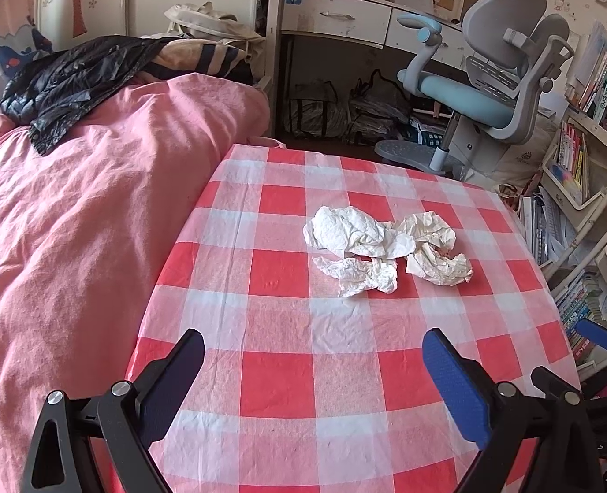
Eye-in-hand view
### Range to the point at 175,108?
Close to 41.6 cm.

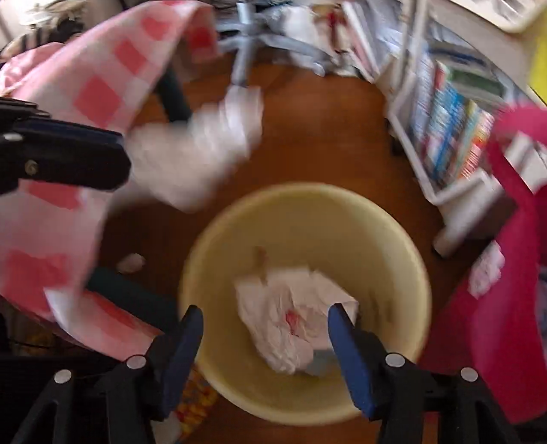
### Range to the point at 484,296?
Close to 20.3 cm.

